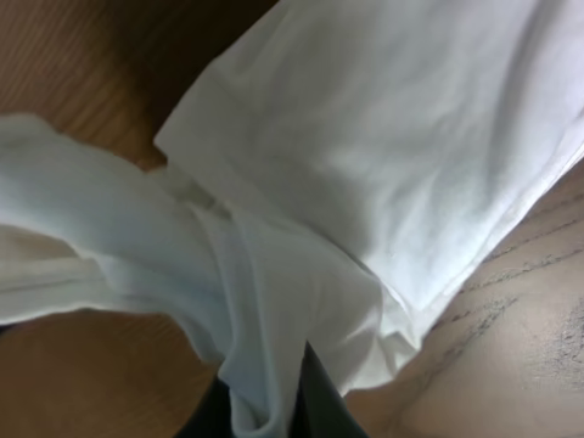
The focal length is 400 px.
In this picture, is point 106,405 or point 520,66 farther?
point 106,405

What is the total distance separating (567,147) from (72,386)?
39.2cm

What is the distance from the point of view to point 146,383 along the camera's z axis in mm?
298

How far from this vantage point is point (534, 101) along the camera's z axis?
0.16 metres

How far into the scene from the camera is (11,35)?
266 mm

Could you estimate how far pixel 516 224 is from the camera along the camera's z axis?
0.18m

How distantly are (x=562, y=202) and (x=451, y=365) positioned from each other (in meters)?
0.09

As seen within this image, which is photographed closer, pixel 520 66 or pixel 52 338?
pixel 520 66

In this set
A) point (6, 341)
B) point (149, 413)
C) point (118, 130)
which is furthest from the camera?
point (6, 341)

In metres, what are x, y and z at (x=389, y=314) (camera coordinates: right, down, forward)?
(0.048, 0.047, 0.196)

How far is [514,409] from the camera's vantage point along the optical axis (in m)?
0.20

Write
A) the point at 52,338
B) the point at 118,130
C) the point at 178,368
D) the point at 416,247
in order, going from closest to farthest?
1. the point at 416,247
2. the point at 118,130
3. the point at 178,368
4. the point at 52,338

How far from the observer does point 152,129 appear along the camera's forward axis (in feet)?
0.79

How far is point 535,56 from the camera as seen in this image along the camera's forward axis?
0.506 feet

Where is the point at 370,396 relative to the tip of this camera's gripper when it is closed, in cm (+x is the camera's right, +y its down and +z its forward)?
(5.1, 6.7, 13.2)

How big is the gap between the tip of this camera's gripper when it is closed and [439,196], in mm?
115

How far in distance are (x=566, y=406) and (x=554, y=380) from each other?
1.4cm

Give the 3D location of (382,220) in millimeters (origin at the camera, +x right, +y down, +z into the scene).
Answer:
(41, 1, 181)

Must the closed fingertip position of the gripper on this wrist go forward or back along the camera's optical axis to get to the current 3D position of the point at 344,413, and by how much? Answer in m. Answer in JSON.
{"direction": "back", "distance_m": 0.032}

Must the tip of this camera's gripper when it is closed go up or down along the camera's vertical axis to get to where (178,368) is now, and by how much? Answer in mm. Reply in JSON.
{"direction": "down", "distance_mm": 74}

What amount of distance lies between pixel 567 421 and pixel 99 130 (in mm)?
307

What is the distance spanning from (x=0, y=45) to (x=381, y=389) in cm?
34.6

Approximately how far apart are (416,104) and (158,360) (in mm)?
245

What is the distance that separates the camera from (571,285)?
17.7 cm

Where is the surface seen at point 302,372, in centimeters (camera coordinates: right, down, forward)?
(0.2, 3.0, 7.6)

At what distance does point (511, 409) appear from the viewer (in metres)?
0.20
